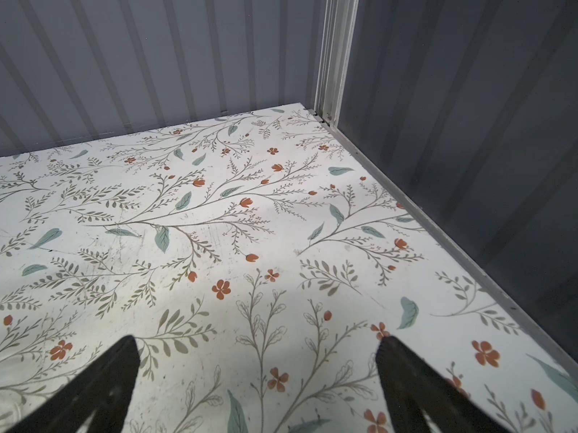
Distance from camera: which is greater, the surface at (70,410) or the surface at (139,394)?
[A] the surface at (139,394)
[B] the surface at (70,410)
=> A
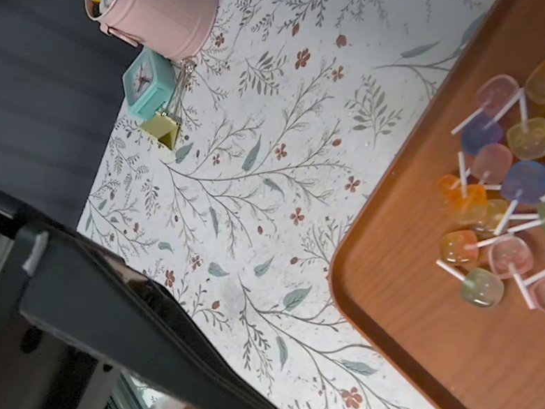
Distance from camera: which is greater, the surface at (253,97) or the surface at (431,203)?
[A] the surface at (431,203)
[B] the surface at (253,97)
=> B
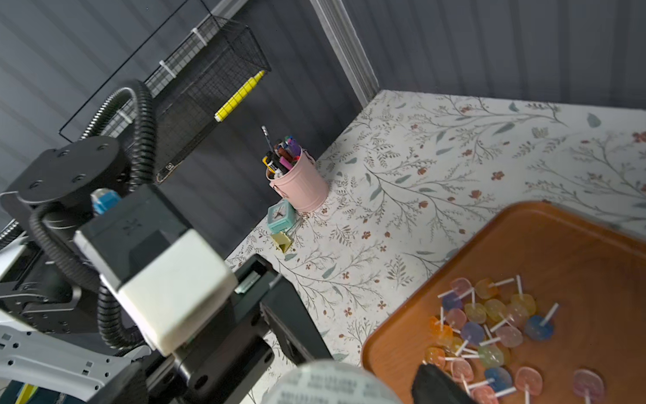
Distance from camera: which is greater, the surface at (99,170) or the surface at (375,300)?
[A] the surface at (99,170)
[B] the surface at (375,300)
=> B
